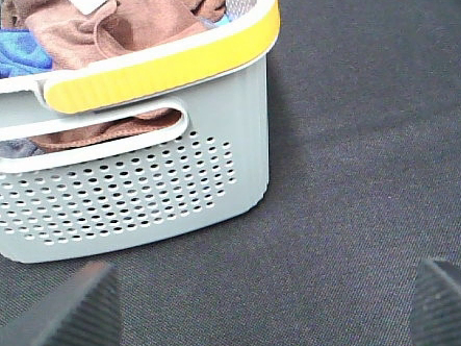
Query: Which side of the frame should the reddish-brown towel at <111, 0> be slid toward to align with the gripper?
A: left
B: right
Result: B
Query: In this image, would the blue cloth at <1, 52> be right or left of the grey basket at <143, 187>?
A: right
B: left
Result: B
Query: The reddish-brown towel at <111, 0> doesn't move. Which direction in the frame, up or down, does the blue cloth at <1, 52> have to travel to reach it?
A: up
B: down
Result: A
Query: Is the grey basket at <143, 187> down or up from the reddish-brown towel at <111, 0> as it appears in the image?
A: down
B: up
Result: A
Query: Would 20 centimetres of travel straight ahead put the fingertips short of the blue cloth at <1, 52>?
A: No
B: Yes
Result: B
